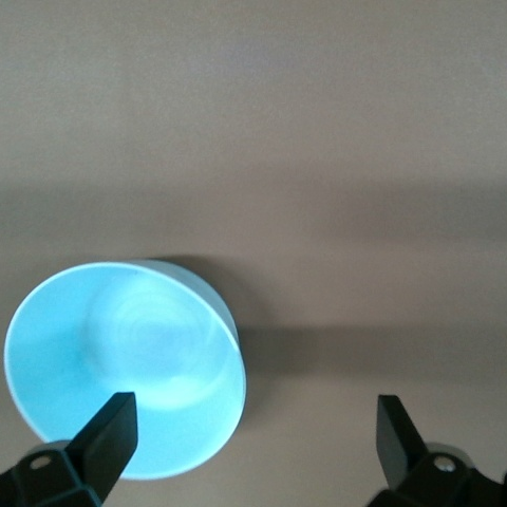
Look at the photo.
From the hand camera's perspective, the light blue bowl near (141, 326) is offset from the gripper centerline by 1 cm up.
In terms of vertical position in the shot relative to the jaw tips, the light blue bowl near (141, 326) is further up.
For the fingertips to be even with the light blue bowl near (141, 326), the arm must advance 8 cm.
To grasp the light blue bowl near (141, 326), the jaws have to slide left.
